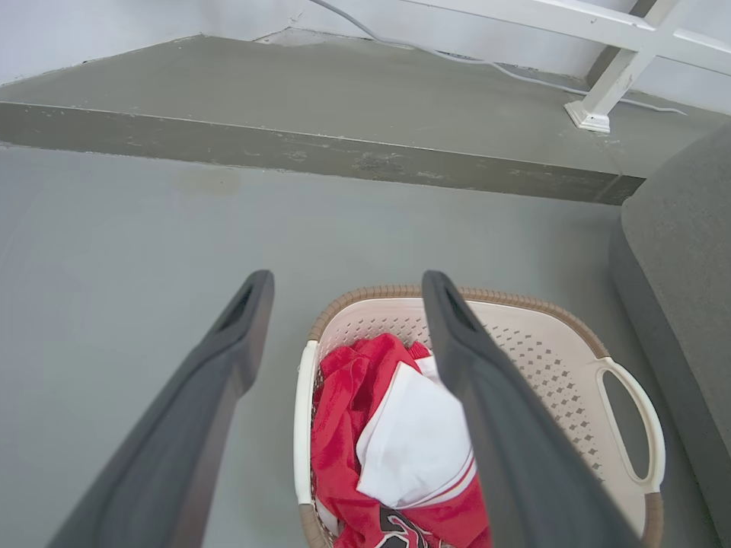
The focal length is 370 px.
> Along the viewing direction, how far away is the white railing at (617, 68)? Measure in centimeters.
approx. 64.4 cm
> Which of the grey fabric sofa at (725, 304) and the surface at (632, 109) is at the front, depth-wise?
the grey fabric sofa at (725, 304)
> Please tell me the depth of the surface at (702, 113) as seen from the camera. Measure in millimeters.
approx. 898 mm
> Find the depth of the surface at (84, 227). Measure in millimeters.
approx. 442 mm
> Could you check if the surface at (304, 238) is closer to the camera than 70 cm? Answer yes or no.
yes
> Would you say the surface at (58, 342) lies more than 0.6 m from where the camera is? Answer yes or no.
no
